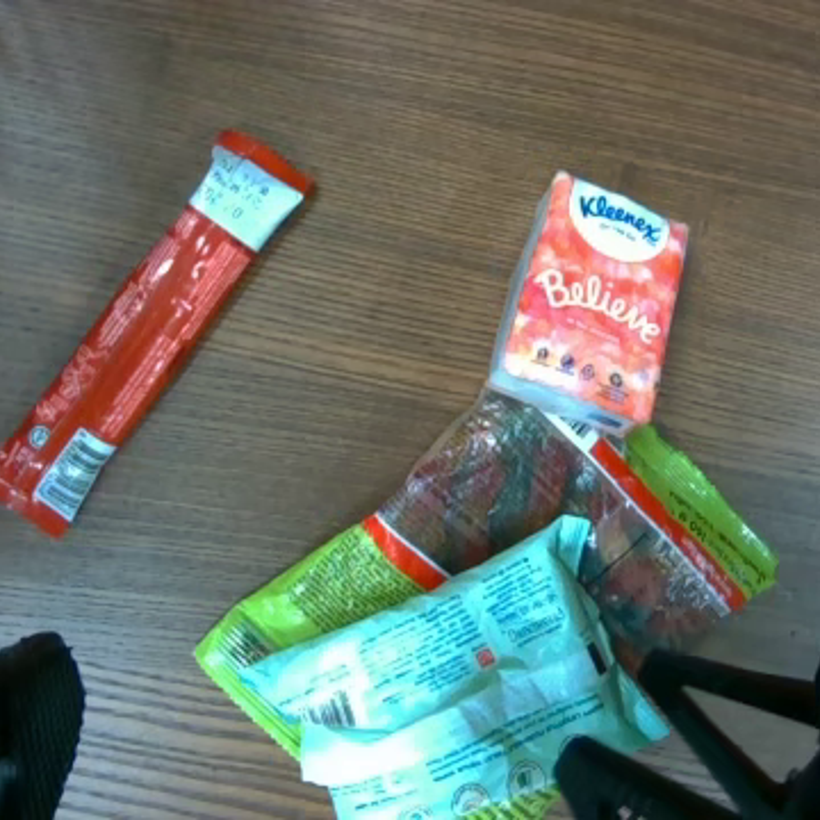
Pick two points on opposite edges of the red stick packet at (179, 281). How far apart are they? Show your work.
True size ≈ 15.3 cm
Edges: (16, 510), (273, 151)
Size in the image = √((273 - 16)² + (510 - 151)²) = 442 px
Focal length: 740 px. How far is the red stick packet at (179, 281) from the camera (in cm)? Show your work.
Distance = focal length × true size / size in the image = 740 × 15.3 / 442 = 25.6 cm
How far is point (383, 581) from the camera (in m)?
0.257
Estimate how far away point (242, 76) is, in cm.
25.2
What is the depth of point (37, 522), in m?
0.258
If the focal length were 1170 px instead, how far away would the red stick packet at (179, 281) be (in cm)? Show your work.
Distance = focal length × true size / size in the image = 1170 × 15.3 / 442 = 40.5 cm
